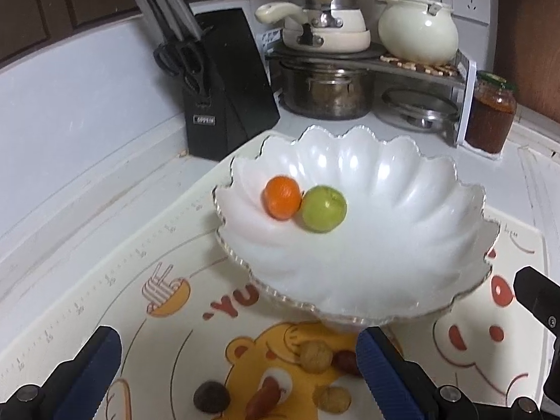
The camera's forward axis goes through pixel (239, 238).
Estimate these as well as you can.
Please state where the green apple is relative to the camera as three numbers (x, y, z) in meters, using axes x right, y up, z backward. (0.085, 0.035, -0.302)
